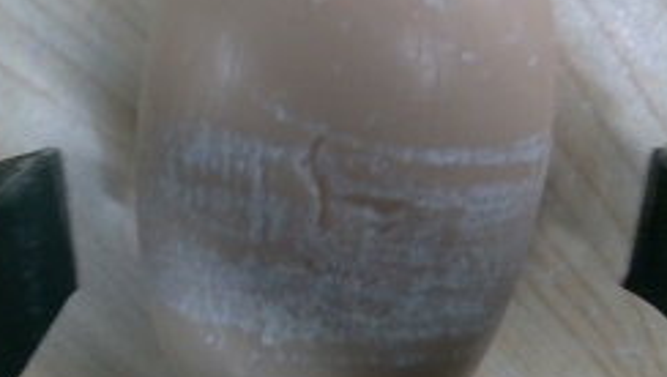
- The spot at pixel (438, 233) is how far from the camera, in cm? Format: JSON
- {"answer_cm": 7.6}
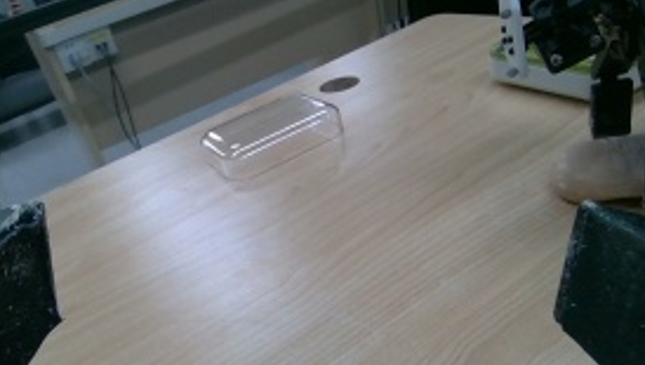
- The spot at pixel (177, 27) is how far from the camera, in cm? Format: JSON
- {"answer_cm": 147.5}
